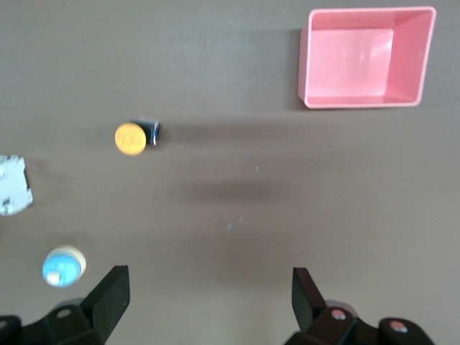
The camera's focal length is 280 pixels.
Pushing it away from the image centre, which direction does the yellow button @ (130, 136) go: right or left?

Left

Rotating the image by a half turn, which half holds the yellow button @ (130, 136), left or right?

Right

